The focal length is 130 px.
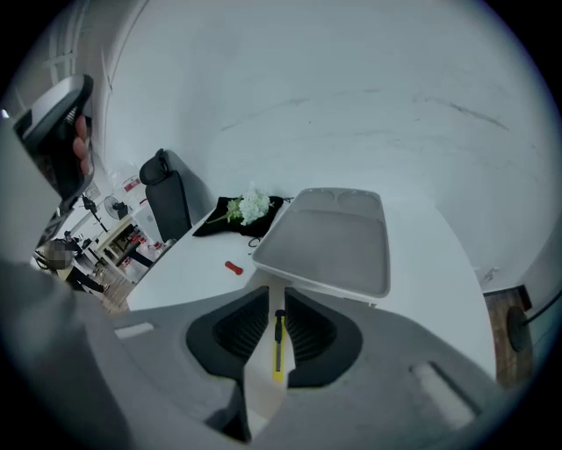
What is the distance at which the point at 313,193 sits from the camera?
32.1 cm

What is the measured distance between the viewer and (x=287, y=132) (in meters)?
0.346

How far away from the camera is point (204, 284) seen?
289 mm

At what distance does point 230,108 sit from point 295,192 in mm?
367

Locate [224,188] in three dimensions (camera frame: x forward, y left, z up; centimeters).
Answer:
(57.2, 25.0, 15.8)

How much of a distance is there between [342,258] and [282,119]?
1.282ft

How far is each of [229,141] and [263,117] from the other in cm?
16.2

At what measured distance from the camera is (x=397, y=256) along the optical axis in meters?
0.343

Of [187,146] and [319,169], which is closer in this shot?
[319,169]

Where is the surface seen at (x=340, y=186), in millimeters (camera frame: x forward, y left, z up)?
(384, -191, 113)

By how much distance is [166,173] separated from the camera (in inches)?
23.02

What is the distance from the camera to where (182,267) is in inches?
13.60

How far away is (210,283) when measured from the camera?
0.947ft

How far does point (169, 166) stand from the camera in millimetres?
646

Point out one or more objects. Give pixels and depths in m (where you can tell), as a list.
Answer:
- lid (329, 243): 0.194 m
- knife (278, 344)

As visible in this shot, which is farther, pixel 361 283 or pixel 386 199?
pixel 386 199

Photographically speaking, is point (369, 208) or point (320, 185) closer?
point (369, 208)

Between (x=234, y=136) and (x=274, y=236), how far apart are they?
40.3cm
